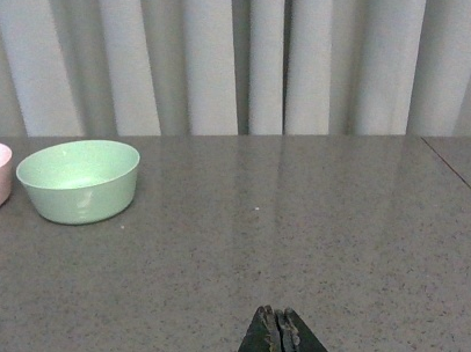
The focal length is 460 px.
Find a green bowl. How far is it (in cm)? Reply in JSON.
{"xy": [79, 193], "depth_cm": 41.0}
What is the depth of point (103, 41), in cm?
60.9
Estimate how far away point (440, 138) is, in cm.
63.1
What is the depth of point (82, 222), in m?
0.437
